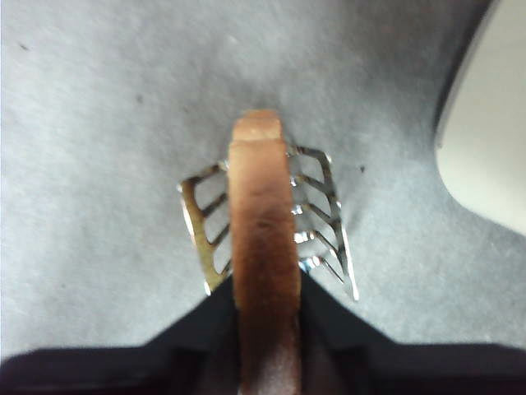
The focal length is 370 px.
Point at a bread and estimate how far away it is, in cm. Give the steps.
Location: (260, 192)
Opposite edges: (232, 254), (295, 251)
Size in the image = sqrt((295 - 232)^2 + (254 - 251)^2) = 63 px
Actual size: about 1.6 cm
Depth = focal length * actual size / size in the image = 370 * 1.6 / 63 = 9.4 cm
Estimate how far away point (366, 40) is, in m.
0.23
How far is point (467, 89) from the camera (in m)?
0.20
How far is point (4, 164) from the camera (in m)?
0.24
